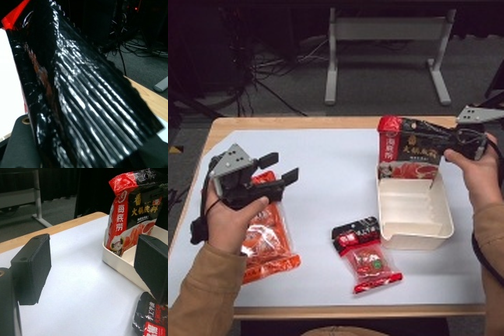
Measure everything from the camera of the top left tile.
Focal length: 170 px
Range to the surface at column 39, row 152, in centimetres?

6.1cm

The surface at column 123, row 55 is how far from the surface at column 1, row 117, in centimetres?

161.4cm

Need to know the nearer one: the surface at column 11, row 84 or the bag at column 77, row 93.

the bag at column 77, row 93

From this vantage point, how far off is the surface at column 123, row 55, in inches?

69.5in

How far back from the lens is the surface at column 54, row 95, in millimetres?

63mm

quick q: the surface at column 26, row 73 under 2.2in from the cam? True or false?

false

